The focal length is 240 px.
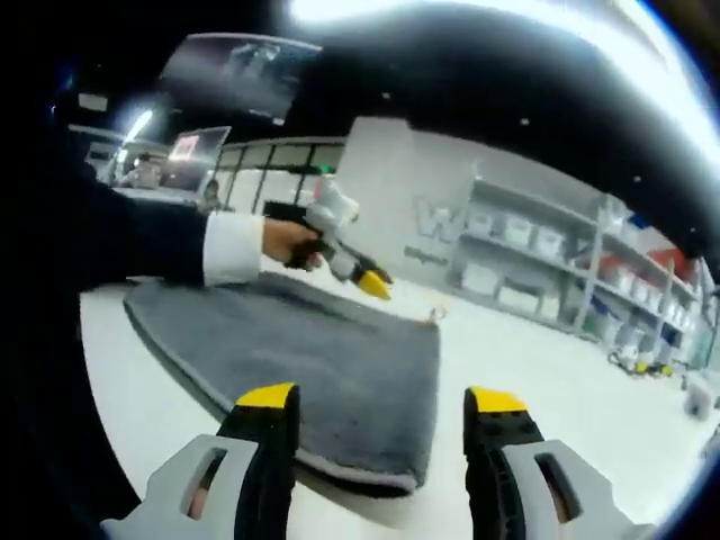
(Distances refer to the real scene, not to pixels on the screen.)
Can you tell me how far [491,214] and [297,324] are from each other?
2824 mm

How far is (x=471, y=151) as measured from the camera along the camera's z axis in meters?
2.57

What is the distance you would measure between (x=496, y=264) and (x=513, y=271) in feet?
0.75

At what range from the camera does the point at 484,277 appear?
2.27 metres

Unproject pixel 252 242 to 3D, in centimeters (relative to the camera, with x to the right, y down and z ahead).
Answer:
(-17.3, -5.3, 30.0)

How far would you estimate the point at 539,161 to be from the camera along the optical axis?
2300 mm

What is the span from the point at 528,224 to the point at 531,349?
1832 millimetres

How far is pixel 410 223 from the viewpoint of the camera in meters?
2.86

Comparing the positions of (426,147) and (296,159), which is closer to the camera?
(426,147)

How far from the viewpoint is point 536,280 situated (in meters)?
2.40

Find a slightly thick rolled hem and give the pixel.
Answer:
(360, 475)

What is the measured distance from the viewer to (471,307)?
2.972 ft

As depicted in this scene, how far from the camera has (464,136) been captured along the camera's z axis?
2.54 metres

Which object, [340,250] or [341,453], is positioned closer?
[341,453]

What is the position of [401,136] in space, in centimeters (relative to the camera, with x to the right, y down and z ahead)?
(33.0, -189.3, 272.1)

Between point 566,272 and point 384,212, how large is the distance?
2.45 m

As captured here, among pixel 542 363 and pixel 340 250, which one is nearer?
pixel 340 250

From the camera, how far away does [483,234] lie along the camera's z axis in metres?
2.06
